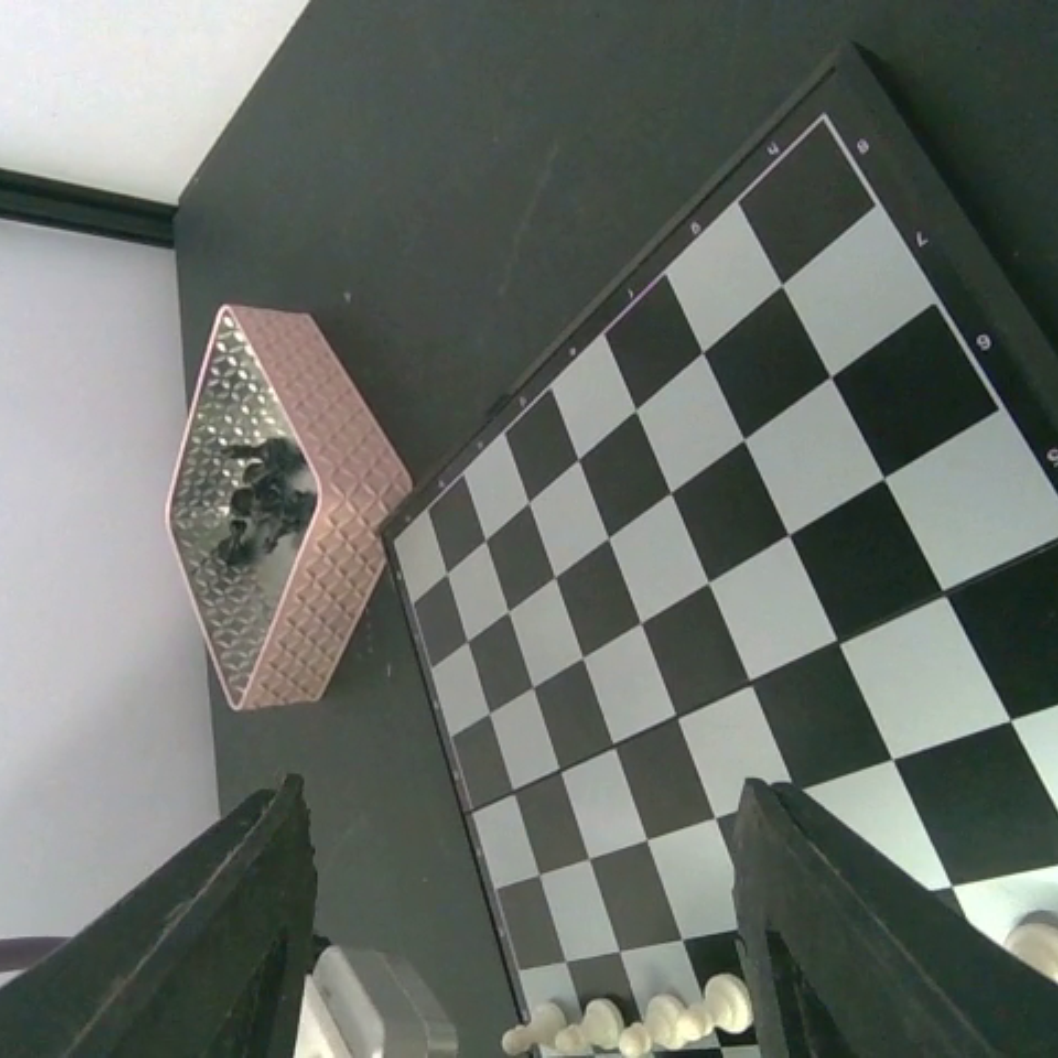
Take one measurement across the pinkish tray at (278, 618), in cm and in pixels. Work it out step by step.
Real span ≈ 21.3 cm
Opposite edges: (232, 705), (327, 345)
Span in the image = √((327 - 232)² + (705 - 345)²) = 372 px
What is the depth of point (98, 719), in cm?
67.4
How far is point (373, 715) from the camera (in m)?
0.46
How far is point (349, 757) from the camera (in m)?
0.48
